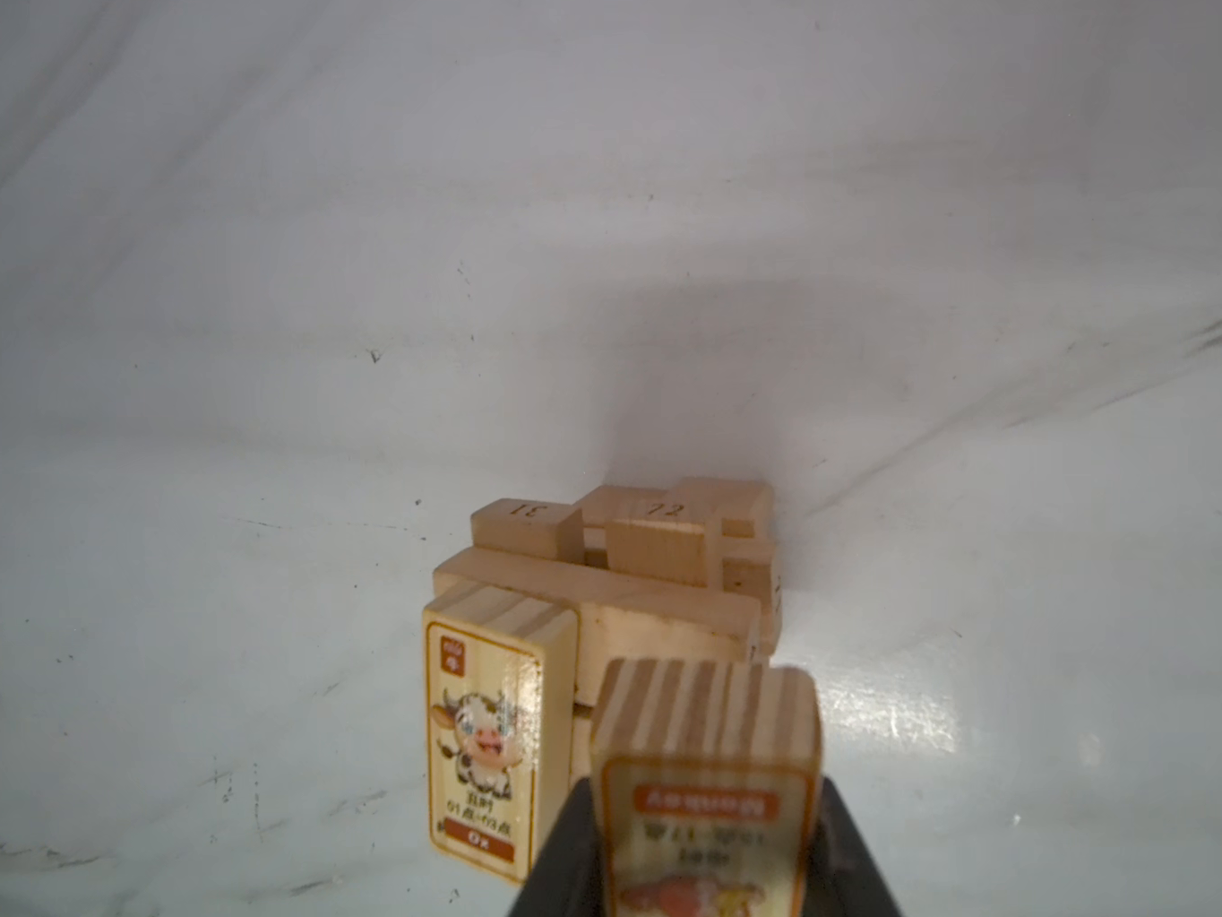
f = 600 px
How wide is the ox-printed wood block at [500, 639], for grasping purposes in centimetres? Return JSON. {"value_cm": 3.1}
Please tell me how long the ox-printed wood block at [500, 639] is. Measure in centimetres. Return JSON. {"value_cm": 6.0}
